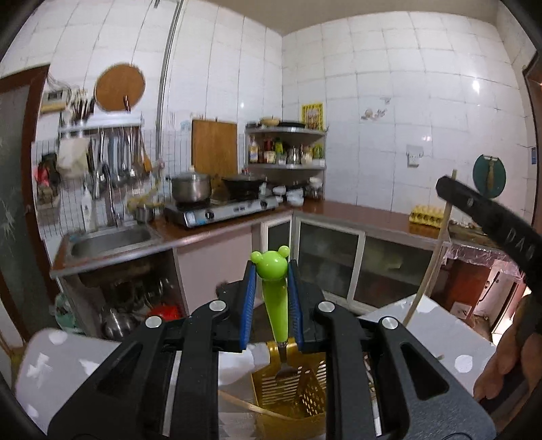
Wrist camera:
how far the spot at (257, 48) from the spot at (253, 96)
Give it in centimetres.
60.3 centimetres
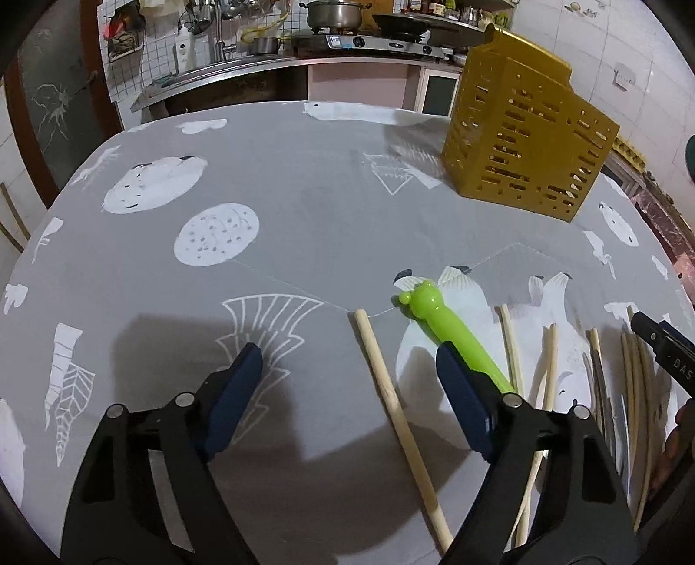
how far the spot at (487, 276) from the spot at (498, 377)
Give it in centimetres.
7.1 centimetres
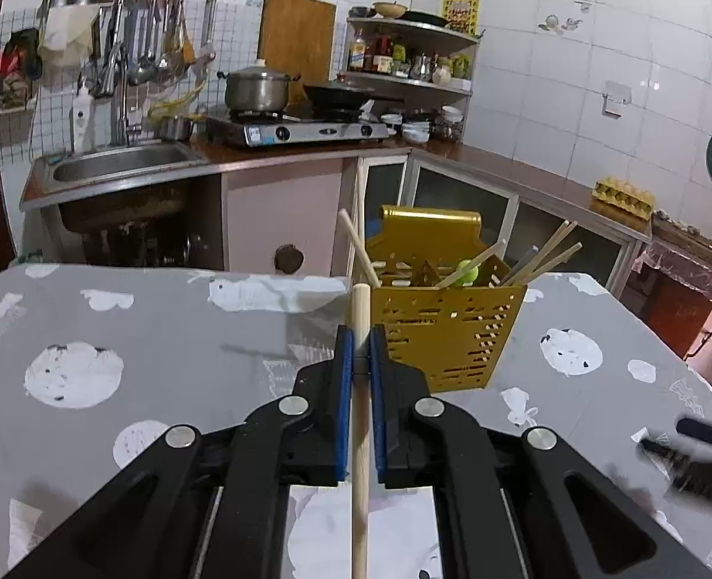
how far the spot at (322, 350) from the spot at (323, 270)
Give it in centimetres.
124.4 centimetres
